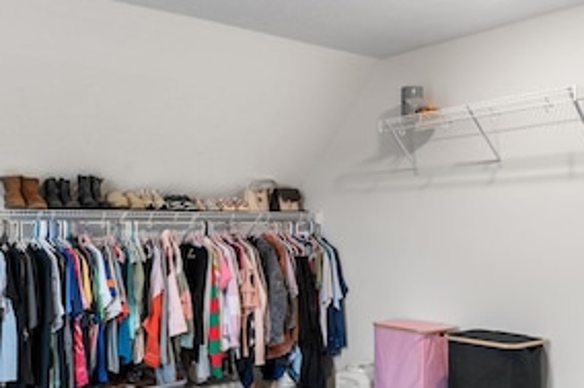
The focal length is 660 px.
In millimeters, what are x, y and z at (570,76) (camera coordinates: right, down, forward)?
(1447, -605, 3531)

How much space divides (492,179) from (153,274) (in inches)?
80.2

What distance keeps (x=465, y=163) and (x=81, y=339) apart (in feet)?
8.01

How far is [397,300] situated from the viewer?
4.34 m

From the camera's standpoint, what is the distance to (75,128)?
12.6 ft

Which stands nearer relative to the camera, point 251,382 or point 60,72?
point 60,72

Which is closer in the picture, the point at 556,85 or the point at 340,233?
the point at 556,85

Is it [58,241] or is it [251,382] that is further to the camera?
[251,382]

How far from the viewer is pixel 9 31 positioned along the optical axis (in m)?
3.19

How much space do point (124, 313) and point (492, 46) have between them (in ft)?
8.53

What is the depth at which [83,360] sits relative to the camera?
3.48 meters

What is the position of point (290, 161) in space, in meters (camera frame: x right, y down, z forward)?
(-0.02, -0.24, 4.95)

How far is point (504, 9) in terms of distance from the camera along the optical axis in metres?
3.54

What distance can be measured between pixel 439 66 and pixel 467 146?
559mm

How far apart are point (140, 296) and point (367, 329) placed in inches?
66.1

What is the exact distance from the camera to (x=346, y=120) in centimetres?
485

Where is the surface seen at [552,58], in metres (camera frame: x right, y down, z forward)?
(1.38, -0.72, 3.61)

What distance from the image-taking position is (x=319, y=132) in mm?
4874

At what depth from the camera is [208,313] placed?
12.9 ft

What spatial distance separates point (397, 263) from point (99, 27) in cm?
235

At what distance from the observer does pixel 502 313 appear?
375 cm
